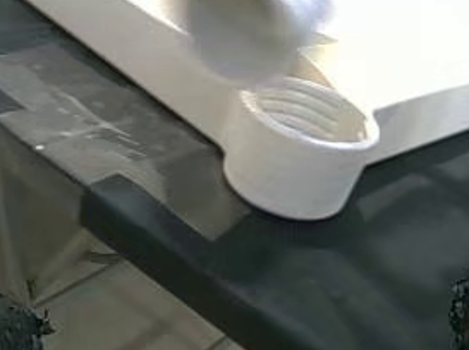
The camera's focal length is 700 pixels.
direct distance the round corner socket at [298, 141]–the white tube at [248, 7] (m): 0.076
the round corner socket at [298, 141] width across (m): 0.054
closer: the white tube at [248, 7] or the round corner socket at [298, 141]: white tube
